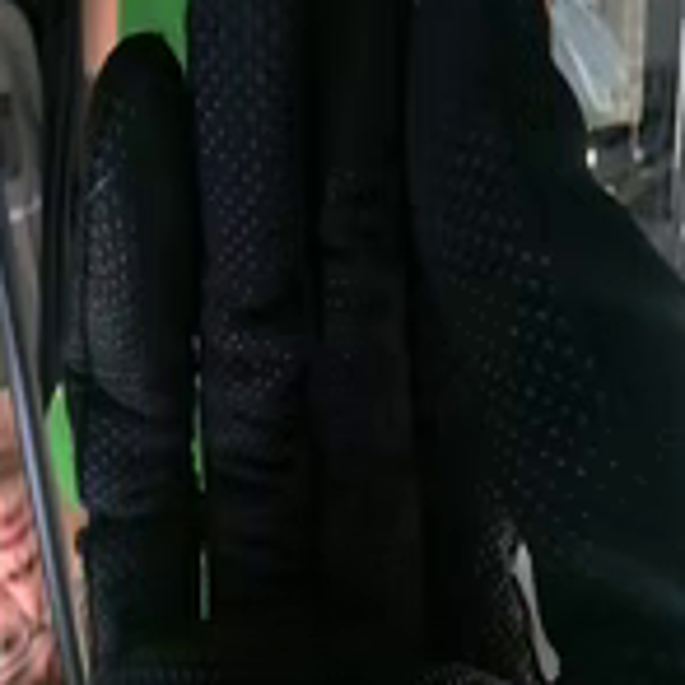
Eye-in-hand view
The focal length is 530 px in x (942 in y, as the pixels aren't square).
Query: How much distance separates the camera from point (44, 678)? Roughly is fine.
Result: 670 mm
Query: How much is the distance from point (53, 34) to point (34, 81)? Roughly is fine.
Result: 40 mm
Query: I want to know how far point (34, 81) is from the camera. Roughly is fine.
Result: 612 mm
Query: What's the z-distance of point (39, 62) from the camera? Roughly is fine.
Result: 615 mm
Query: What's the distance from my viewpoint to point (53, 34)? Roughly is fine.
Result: 618 mm
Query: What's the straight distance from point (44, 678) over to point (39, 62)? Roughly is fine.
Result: 451 mm
